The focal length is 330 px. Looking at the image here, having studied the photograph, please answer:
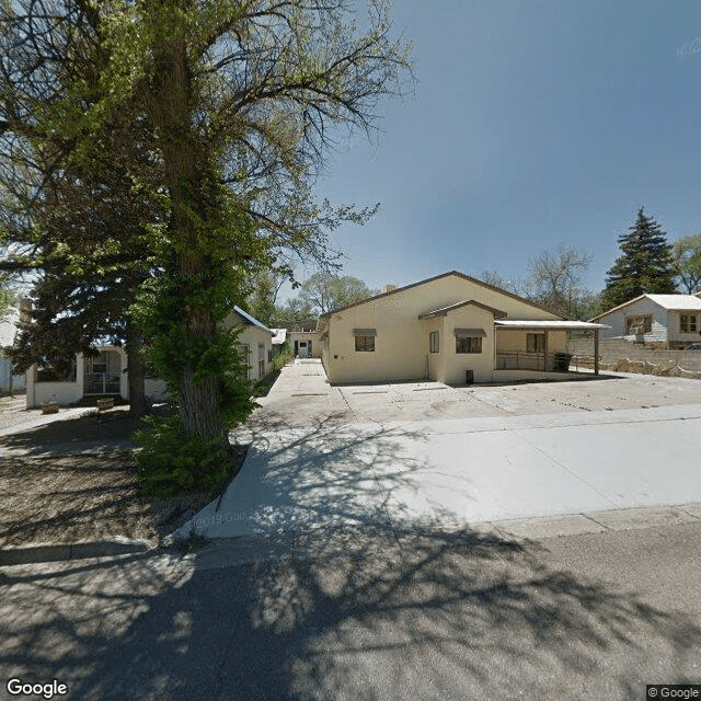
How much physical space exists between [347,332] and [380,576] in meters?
14.3

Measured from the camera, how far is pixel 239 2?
183 inches

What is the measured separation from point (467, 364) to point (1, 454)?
15560mm

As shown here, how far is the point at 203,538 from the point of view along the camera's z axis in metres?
3.55

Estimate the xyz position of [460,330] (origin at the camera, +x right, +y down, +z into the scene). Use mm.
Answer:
(5141, -946, 15266)

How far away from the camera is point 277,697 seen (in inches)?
74.3

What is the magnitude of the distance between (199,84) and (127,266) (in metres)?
3.61

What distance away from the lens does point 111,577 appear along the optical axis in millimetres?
2984

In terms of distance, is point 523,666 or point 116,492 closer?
point 523,666

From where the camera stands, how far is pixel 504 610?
8.00 feet

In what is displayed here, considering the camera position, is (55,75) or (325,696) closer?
(325,696)

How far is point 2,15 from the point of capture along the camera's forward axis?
4.28 metres

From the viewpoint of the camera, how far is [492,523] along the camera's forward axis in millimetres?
3709

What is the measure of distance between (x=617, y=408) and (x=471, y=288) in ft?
34.5

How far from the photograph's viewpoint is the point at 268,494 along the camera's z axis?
4516 mm

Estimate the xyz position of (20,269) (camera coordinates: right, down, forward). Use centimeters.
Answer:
(-721, -176, 714)

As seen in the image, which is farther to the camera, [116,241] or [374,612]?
[116,241]

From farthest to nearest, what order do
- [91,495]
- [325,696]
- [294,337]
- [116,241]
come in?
[294,337] > [116,241] > [91,495] > [325,696]

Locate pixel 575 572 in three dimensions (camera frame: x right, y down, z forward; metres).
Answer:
(1.96, 1.93, 2.84)

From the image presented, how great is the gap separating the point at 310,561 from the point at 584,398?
1057cm

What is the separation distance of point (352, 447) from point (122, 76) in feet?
21.3

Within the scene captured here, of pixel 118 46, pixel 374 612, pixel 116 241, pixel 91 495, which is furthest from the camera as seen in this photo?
pixel 116 241

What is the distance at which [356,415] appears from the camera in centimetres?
909
